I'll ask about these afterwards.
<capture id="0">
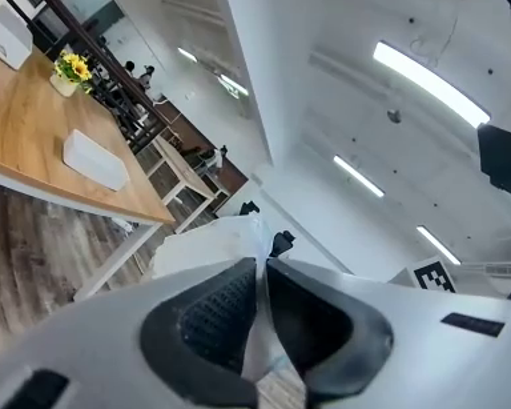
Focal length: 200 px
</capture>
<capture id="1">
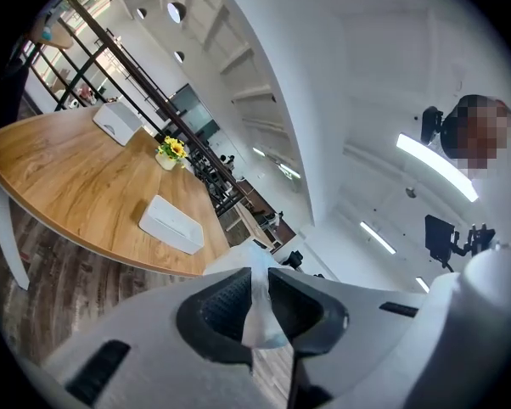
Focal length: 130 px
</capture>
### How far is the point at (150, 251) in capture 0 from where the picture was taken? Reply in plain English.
It's about 1.92m away.

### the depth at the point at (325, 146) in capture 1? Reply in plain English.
Approximately 2.23m.

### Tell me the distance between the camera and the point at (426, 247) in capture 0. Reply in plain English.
Its depth is about 4.05m.

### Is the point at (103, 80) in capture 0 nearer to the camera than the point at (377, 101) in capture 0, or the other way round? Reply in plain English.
Should be the point at (377, 101) in capture 0.

